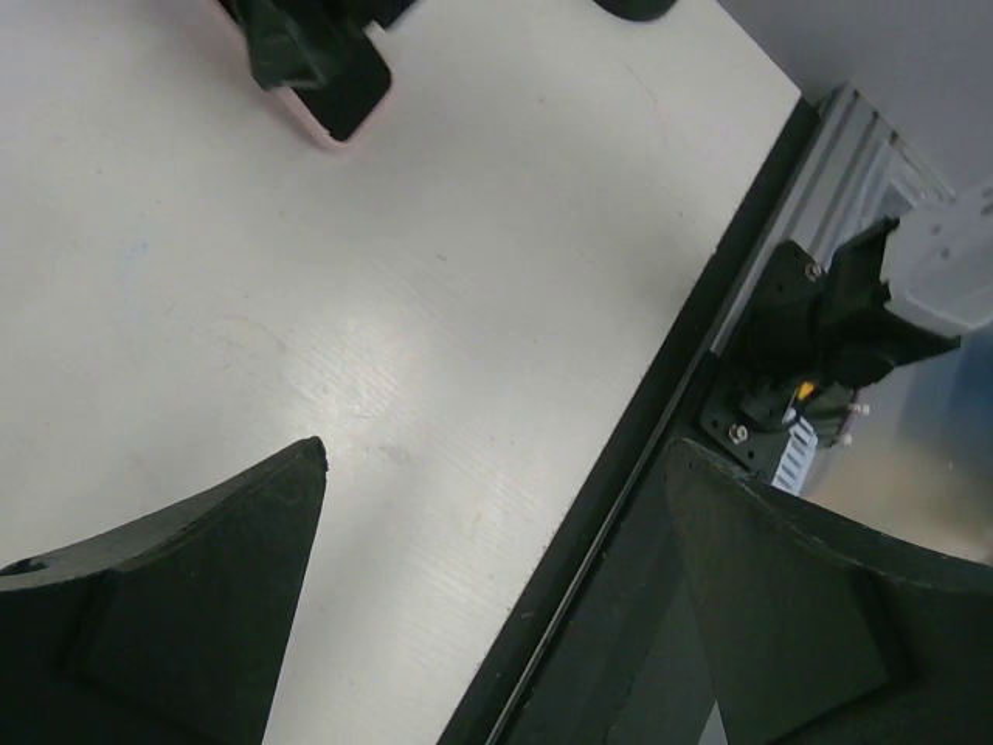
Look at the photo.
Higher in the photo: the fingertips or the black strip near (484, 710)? the fingertips
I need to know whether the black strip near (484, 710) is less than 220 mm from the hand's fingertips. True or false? false
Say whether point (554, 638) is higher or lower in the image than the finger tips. lower
